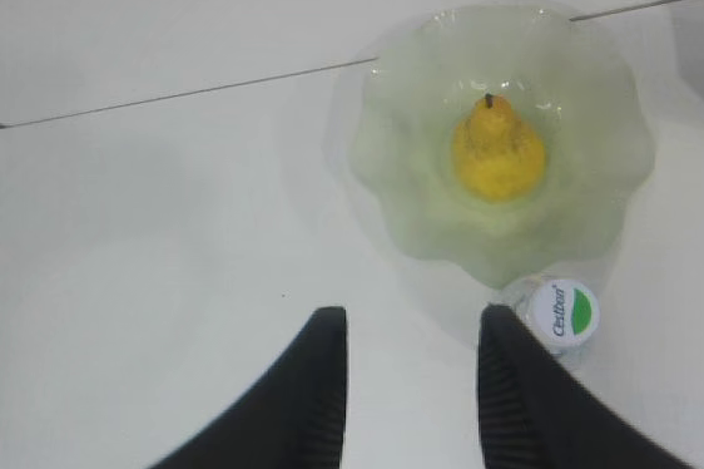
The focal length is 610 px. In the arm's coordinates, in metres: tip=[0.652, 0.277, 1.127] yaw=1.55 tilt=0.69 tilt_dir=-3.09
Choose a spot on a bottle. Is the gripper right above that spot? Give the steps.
Bottle: at (558, 309)
Going straight down, the gripper lands at: (436, 386)
Error right in the picture ~ 0.060 m
Error up in the picture ~ 0.034 m
Picture right, in the arm's axes = (cos(yaw), sin(yaw)) = (cos(1.55), sin(1.55)) = (0.021, 1.000)
Picture up, in the arm's axes = (-sin(yaw), cos(yaw)) = (-1.000, 0.021)
Move = error right * picture right + error up * picture up = 0.060 * (0.021, 1.000) + 0.034 * (-1.000, 0.021) = (-0.033, 0.061) m
New position = tip + move = (0.652, 0.277) + (-0.033, 0.061) = (0.619, 0.338) m
Distance to move = sqrt((-0.033)**2 + 0.061**2) = 0.069 m
Lined up (within 0.02 m)? 0.069 >= 0.02, so no
